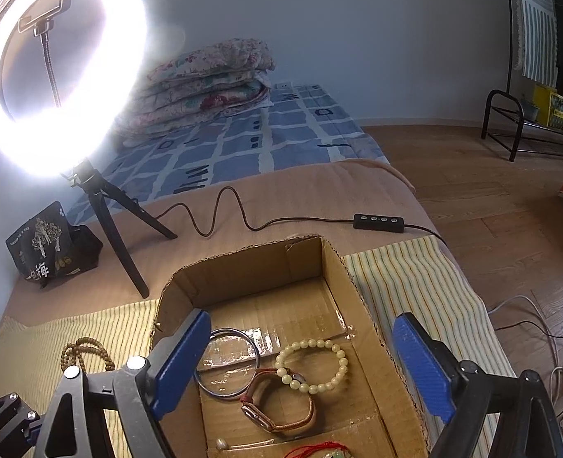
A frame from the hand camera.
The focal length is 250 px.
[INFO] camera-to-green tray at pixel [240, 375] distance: Not in frame.
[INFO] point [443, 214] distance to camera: 79 cm.
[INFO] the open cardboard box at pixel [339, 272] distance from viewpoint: 22 cm.
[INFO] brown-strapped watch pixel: [277, 421]
